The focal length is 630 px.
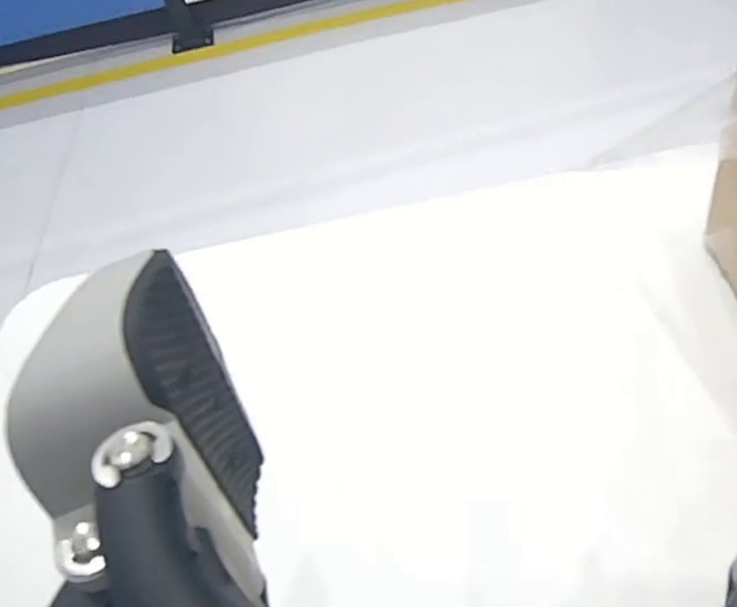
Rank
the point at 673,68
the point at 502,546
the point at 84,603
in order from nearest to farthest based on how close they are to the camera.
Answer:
1. the point at 84,603
2. the point at 502,546
3. the point at 673,68

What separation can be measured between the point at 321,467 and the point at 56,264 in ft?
4.385

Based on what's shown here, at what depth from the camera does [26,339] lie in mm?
412

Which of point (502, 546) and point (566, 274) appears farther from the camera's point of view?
point (566, 274)

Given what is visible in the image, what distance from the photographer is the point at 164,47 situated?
7.048 feet

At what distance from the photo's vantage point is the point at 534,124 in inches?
58.33

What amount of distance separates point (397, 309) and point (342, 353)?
0.040 meters

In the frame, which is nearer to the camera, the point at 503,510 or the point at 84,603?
the point at 84,603

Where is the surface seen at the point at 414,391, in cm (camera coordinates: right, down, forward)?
(2.4, 4.5, 32.1)

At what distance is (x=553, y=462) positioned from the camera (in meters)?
0.277

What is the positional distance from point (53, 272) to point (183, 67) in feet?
2.904

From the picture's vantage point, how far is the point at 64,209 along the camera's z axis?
1.609m

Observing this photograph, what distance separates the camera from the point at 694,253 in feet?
1.097

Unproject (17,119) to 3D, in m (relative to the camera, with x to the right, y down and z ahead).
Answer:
(-1.025, -0.542, 1.973)

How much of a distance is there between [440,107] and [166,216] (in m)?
0.719

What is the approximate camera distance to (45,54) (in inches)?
83.65

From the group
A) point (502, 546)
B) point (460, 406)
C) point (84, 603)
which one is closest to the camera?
point (84, 603)

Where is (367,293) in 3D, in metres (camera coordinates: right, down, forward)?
(0.000, -0.006, 0.373)

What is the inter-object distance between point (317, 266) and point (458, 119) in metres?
1.269

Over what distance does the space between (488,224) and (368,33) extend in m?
1.773

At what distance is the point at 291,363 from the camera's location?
0.351m

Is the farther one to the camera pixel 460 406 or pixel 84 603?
pixel 460 406

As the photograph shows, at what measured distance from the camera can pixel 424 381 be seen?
32.3 centimetres
